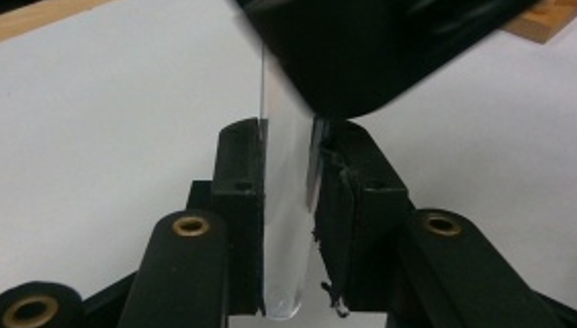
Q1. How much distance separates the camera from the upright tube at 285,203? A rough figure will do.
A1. The depth is 89 millimetres.

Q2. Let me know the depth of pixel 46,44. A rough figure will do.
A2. Roughly 333 millimetres.

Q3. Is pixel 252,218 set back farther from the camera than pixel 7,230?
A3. No.

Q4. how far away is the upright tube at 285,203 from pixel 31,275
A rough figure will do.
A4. They're about 163 millimetres apart.

